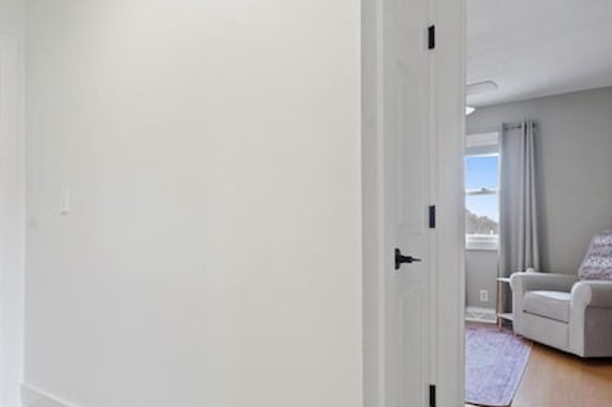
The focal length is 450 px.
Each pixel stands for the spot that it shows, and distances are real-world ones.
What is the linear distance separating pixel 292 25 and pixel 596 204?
440cm

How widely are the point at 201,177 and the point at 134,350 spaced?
2.56 feet

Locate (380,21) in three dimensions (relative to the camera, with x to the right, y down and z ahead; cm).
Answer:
(21, -52, 136)

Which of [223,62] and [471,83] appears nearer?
[223,62]

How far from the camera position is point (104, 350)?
73.2 inches

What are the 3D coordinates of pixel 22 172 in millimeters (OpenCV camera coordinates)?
(-1547, -166, 2353)

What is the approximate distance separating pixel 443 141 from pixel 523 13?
1817 mm

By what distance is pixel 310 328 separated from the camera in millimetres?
1300

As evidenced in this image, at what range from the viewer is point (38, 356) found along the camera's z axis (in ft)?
7.23

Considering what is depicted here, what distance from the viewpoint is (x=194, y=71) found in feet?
5.36

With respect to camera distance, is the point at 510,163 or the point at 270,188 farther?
the point at 510,163

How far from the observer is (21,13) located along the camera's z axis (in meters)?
2.44

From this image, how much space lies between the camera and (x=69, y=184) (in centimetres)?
209

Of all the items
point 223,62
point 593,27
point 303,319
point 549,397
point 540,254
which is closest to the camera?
point 303,319

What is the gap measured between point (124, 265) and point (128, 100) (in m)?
0.69

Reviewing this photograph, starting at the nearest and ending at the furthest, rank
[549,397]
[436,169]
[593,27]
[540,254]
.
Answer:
[436,169], [549,397], [593,27], [540,254]

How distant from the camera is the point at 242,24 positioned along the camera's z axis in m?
1.51

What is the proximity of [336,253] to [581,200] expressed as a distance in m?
4.39

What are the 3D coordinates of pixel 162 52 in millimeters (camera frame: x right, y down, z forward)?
(-560, -580, 1742)

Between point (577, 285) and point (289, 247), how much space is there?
120 inches

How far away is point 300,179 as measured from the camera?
135 centimetres

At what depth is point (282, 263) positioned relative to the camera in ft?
4.49

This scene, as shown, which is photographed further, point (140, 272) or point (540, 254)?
point (540, 254)
